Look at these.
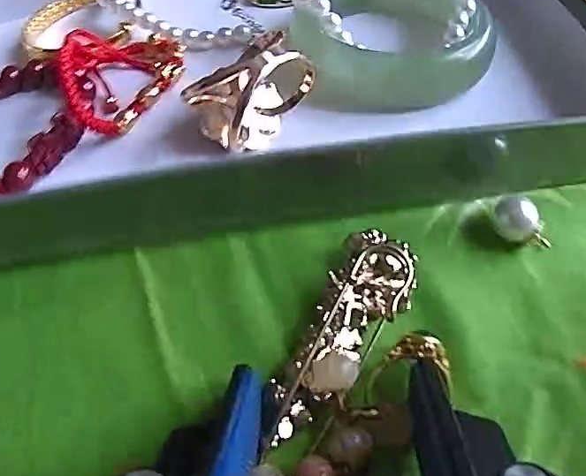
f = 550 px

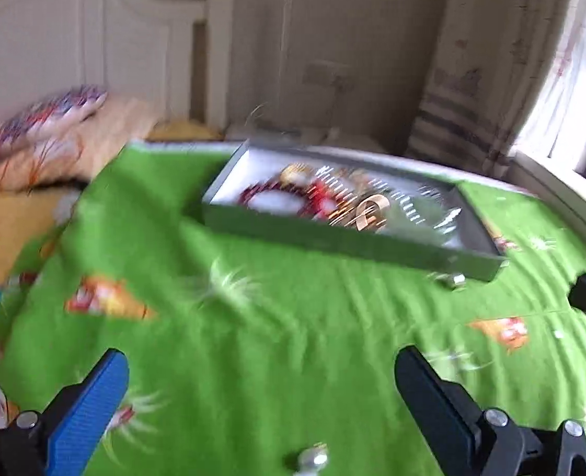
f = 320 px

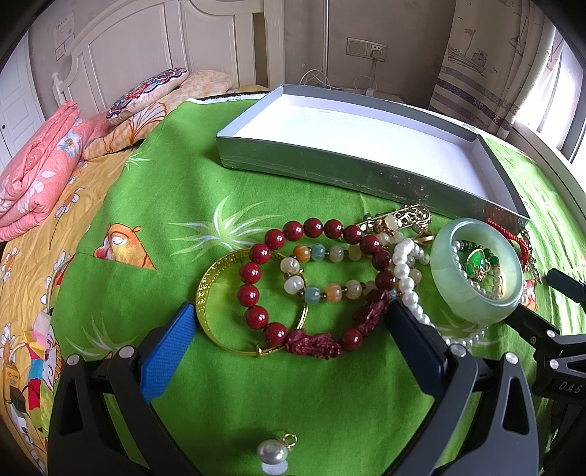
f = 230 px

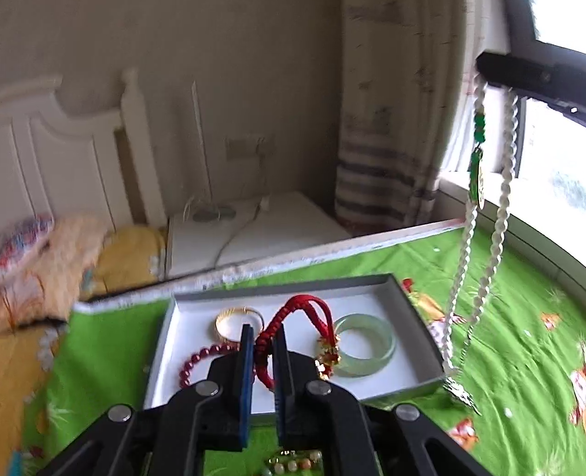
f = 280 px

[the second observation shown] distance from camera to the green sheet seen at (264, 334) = 20.1 centimetres
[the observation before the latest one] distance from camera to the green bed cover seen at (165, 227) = 14.8 centimetres
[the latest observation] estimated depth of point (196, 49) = 77.7 centimetres
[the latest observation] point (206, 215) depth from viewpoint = 94.0 centimetres
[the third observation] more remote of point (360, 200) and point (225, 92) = point (225, 92)
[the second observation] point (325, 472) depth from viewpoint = 13.3 centimetres
